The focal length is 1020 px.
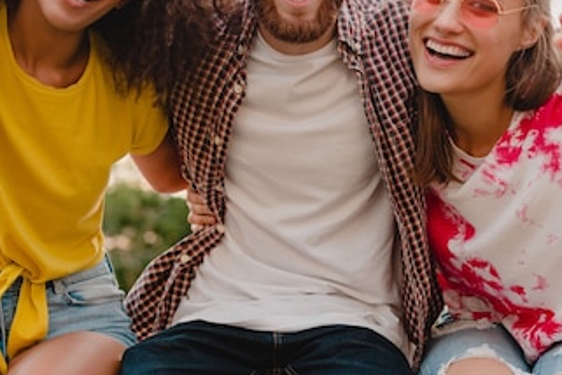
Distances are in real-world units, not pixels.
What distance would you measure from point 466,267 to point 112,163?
45.8 inches

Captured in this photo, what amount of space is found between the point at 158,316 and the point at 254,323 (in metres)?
0.44

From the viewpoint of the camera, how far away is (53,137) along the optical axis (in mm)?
3142

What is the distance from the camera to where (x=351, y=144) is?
3.26 metres

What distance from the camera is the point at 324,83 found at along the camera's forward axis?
332cm

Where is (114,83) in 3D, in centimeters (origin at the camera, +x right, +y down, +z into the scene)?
(-54, -34, 331)

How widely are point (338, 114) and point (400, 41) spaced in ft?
1.06

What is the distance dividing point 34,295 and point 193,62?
2.94ft

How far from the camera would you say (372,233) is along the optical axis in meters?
3.27

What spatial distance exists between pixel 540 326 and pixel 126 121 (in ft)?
4.72

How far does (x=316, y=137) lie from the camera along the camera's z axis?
10.7ft

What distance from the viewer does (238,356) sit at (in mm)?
3048

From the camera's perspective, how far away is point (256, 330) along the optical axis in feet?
10.2

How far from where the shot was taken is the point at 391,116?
10.4ft

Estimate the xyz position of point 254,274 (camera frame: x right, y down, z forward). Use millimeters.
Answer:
(-83, 272, 3245)

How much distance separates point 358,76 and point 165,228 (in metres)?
21.2

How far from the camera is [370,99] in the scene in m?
3.23

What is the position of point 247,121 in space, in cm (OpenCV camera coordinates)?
(-11, -21, 333)
